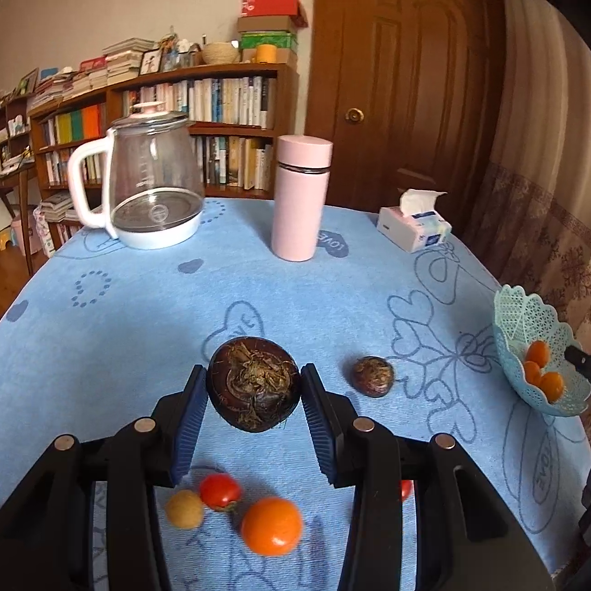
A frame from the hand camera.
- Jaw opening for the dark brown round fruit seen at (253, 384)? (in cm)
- 3.9 cm, roughly.
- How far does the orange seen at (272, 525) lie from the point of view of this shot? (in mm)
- Its depth is about 121 mm.
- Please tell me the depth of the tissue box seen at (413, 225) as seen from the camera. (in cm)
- Maybe 39.5 cm.
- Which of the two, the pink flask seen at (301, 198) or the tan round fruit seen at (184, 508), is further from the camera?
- The pink flask is further.
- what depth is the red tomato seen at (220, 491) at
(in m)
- About 0.143 m from the camera.
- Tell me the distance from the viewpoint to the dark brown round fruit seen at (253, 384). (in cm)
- Depth: 10.5 cm.
